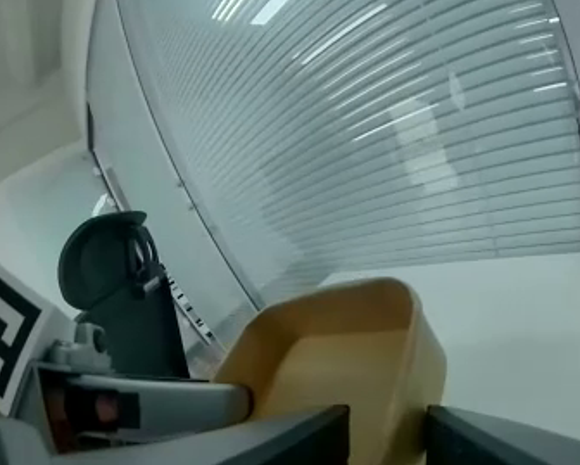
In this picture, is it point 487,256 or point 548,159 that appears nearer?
point 548,159

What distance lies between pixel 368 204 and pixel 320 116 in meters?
0.185

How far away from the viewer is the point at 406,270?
1.369ft

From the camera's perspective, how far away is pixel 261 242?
825mm

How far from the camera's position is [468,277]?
0.303 metres

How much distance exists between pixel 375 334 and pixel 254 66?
1.937 ft

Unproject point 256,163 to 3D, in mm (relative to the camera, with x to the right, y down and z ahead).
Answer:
(-85, -167, 676)

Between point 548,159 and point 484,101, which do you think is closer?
point 548,159

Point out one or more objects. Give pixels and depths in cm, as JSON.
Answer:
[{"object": "container", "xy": [335, 369], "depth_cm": 14.9}]

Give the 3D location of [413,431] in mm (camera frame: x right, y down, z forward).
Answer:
(44, 80, 77)

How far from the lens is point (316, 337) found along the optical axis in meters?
0.187

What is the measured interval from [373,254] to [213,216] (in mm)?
648

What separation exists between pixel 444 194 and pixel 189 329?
124.98 inches

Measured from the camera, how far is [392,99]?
368 millimetres

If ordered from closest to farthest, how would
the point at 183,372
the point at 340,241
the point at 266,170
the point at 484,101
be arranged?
the point at 484,101
the point at 340,241
the point at 266,170
the point at 183,372

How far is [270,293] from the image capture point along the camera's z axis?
3.105 feet

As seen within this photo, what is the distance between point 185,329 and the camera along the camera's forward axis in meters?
2.942

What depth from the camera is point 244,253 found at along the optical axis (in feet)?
3.092
